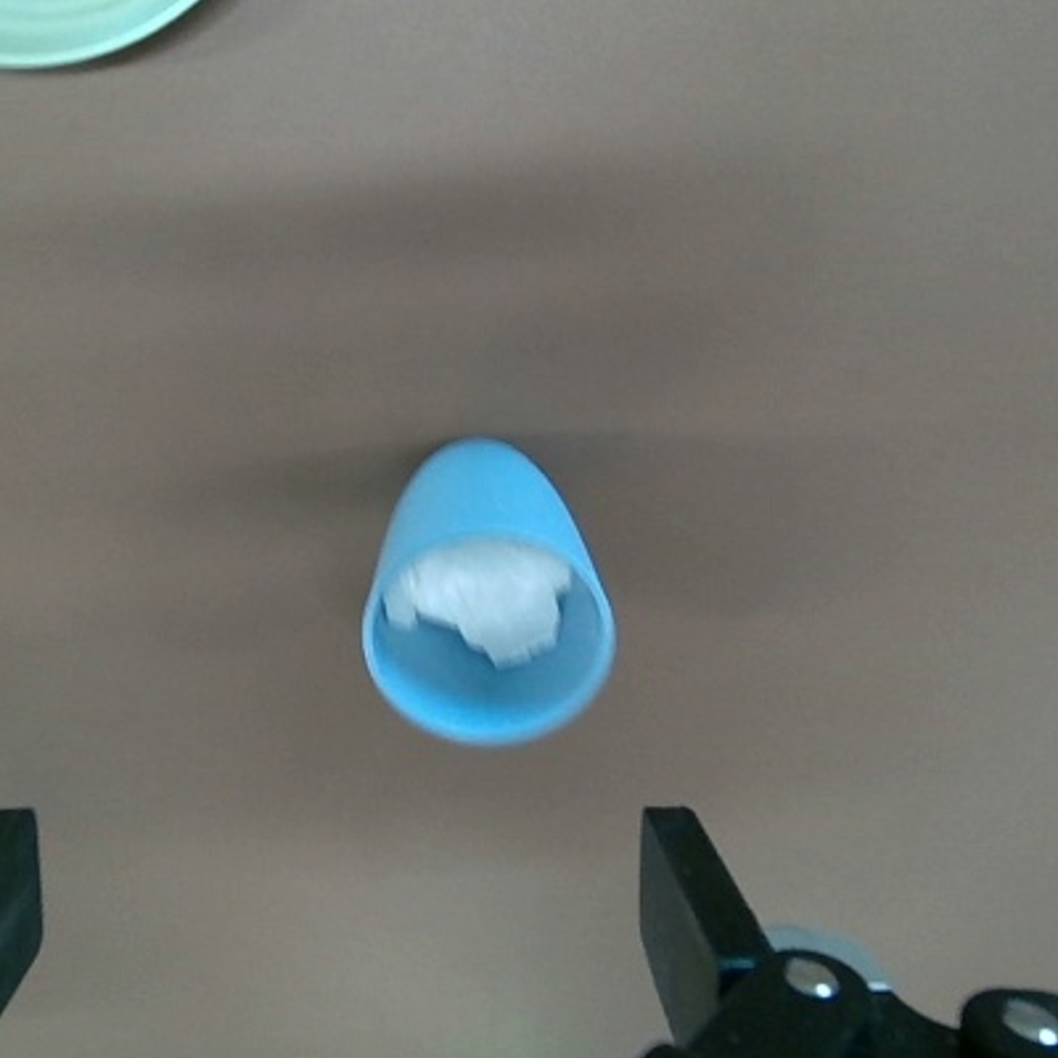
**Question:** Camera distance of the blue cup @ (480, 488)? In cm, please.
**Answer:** ~35.8 cm

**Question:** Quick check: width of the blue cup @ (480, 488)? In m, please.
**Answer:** ~0.078 m

